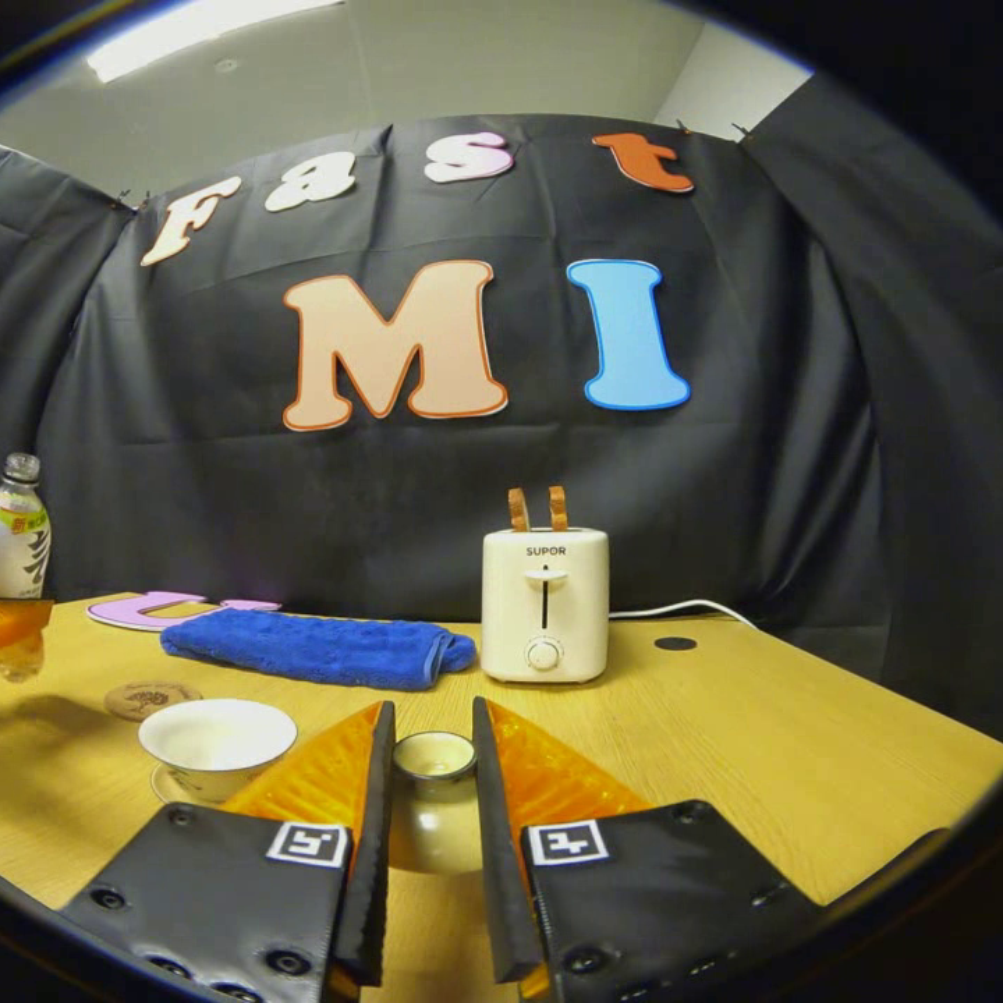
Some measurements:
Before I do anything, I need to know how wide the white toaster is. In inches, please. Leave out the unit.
5.1

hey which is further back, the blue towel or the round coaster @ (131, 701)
blue towel

